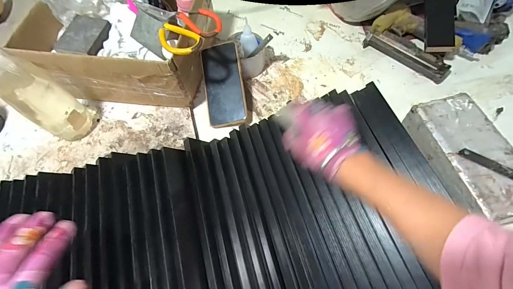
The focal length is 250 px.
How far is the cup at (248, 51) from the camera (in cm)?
54.5
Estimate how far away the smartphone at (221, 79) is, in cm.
50.8
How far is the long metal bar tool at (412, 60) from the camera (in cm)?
55.4
